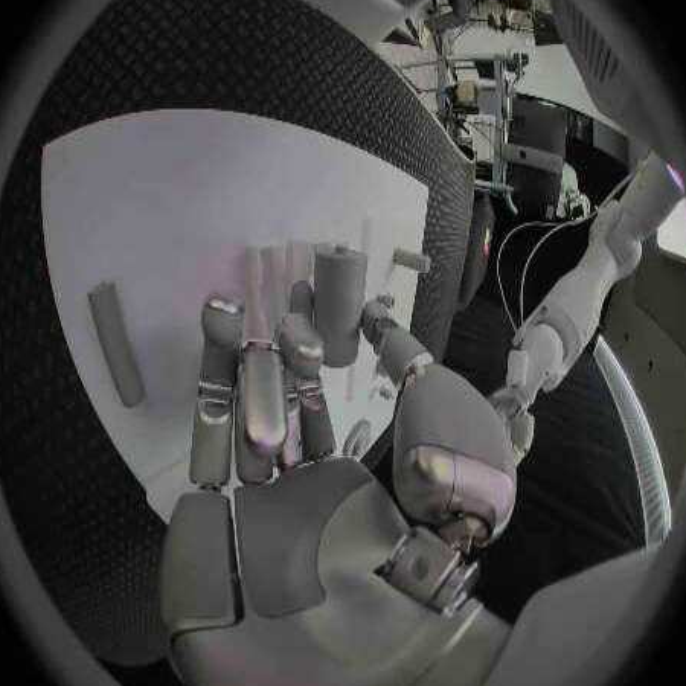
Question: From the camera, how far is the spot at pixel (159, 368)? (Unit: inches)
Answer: 3.5 inches

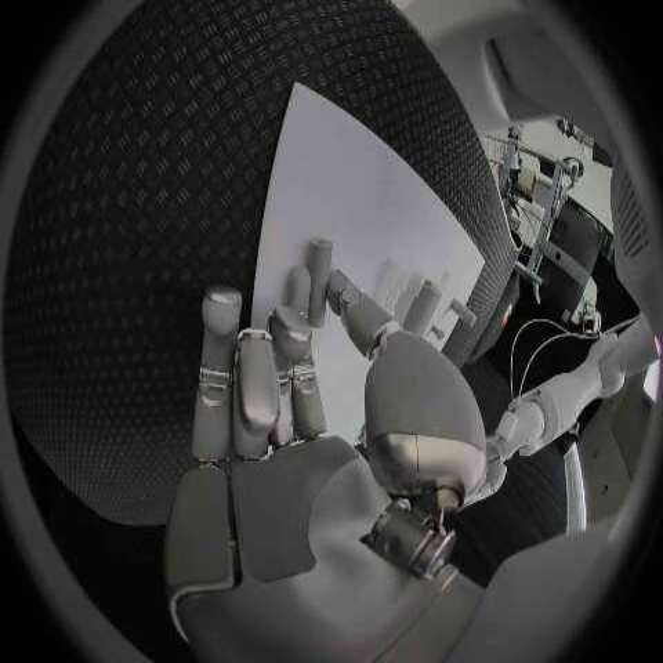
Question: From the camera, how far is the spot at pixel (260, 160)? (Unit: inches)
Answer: 3.2 inches

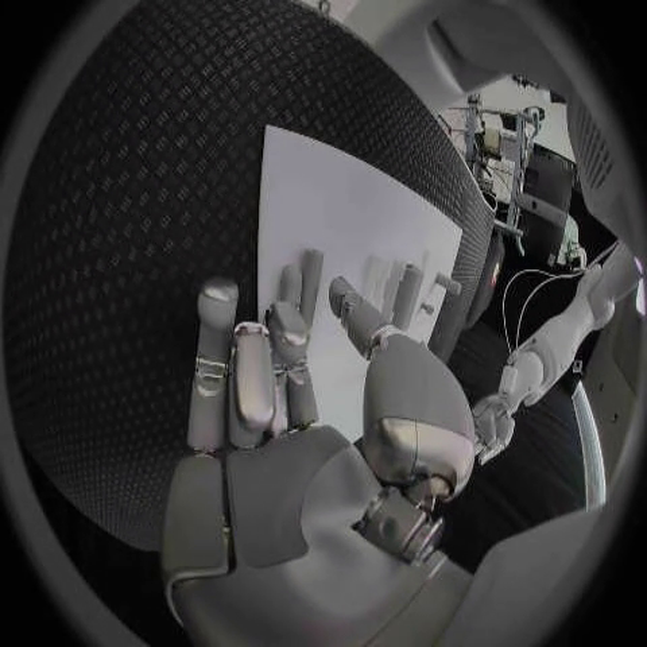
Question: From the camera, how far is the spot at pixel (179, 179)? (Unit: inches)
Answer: 2.9 inches

